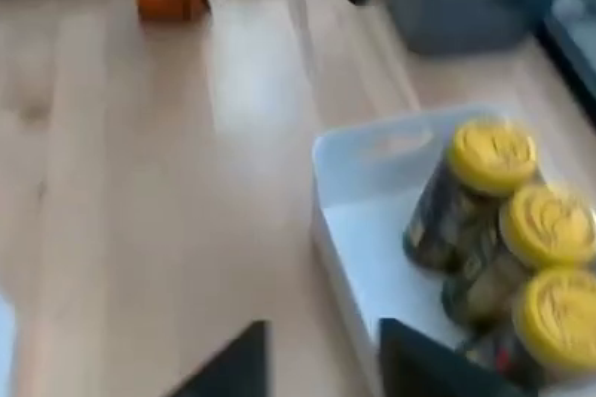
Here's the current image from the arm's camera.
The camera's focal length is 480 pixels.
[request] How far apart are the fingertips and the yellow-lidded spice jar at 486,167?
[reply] 19.0 centimetres.
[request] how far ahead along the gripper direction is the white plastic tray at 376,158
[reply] 24.8 centimetres.
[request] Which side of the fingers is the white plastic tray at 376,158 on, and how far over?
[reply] Right by 6.0 centimetres.
